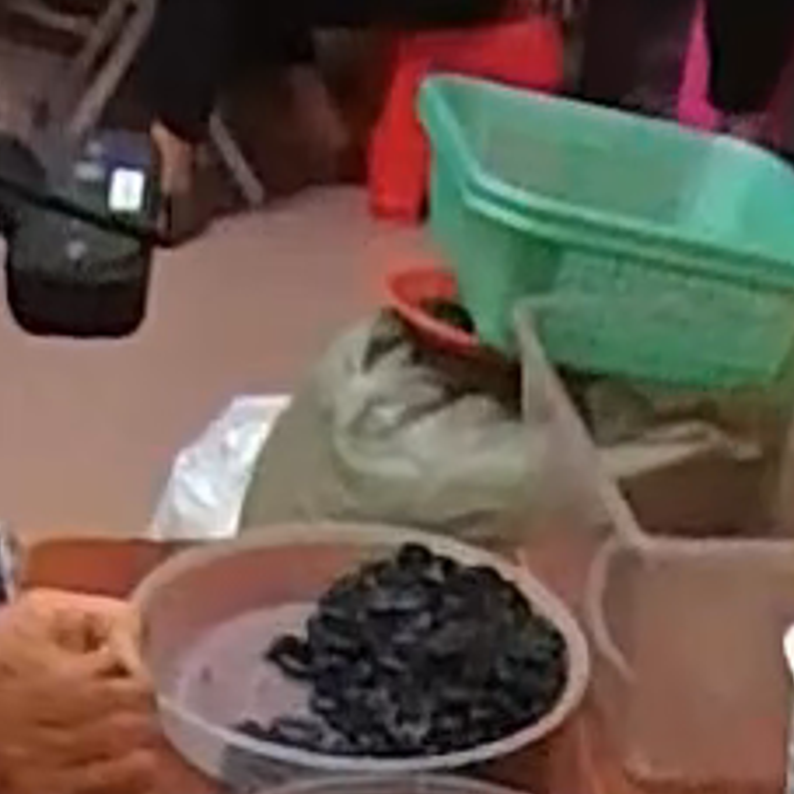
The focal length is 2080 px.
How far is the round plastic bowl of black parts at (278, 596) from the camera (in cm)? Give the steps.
Edge pixels: (145, 670), (579, 633)
True span ~ 22.3 cm
Apparent span = sqrt((579 - 145)**2 + (670 - 633)**2) = 436 px
Distance = focal length * true span / apparent span = 2080 * 22.3 / 436 = 106.4 cm
